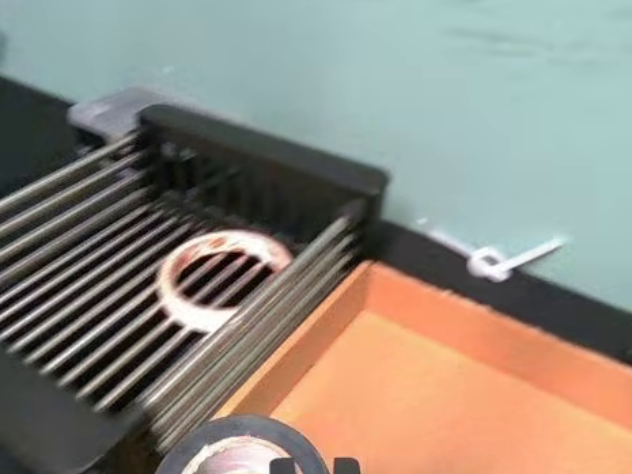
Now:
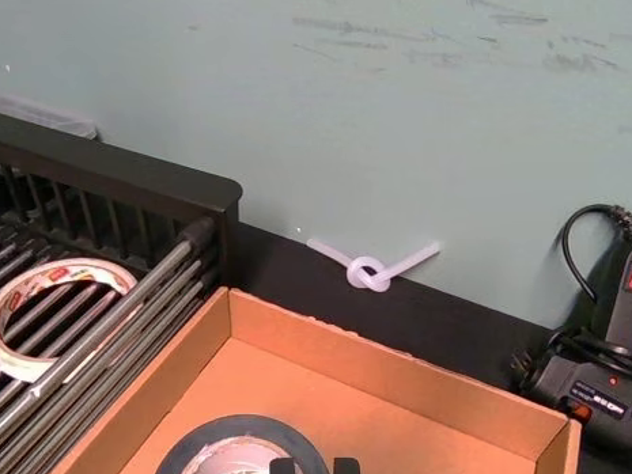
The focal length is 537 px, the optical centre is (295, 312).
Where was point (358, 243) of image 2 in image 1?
[479, 235]
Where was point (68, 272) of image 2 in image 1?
[225, 242]
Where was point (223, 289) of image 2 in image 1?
[368, 262]
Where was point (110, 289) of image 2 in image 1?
[257, 261]
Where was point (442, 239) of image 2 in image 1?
[563, 235]
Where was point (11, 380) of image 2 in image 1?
[180, 329]
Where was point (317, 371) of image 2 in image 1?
[442, 343]
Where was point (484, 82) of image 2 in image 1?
[626, 86]
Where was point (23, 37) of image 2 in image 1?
[189, 41]
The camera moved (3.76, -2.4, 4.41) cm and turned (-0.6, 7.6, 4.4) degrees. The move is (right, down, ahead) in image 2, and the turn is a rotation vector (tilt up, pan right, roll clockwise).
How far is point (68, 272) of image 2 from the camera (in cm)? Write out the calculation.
Match in image 1: (225, 242)
Lens distortion: small
With the camera's turn undone = (225, 242) rotated by (0.6, -7.6, -4.4) degrees = (145, 243)
Disparity in x = 145 - 68 = 77 px
Pixels from centre = 145 - 295 = -150 px
Depth = (focal length * move right - pixels from centre * move ahead) / disparity = (537 * 3.76 - (-150) * 4.41) / 77 = (2019.12 - (-661.5)) / 77 = 2680.62 / 77 = 34.8 cm
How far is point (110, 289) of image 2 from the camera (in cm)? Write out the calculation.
Match in image 1: (257, 261)
Lens distortion: small
With the camera's turn undone = (257, 261) rotated by (0.6, -7.6, -4.4) degrees = (180, 260)
Disparity in x = 180 - 110 = 70 px
Pixels from centre = 180 - 295 = -115 px
Depth = (focal length * move right - pixels from centre * move ahead) / disparity = (537 * 3.76 - (-115) * 4.41) / 70 = (2019.12 - (-507.15)) / 70 = 2526.27 / 70 = 36.1 cm
